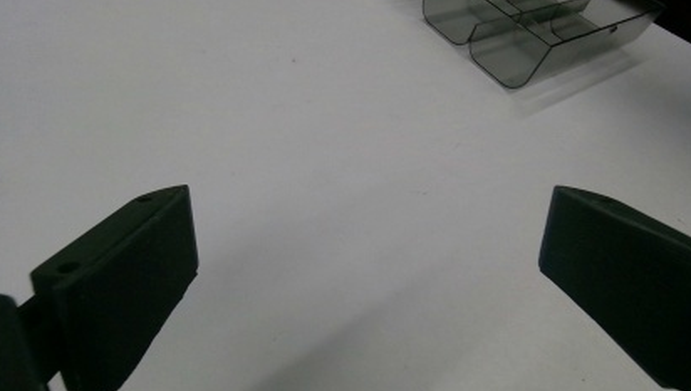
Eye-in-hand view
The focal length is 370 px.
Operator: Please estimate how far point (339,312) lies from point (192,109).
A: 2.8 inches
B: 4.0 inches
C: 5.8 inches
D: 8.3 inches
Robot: C
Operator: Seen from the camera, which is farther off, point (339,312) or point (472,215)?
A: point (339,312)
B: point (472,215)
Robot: B
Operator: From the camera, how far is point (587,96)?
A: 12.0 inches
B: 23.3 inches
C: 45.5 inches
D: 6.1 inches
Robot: A
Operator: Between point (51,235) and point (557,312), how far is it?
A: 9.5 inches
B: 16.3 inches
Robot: A
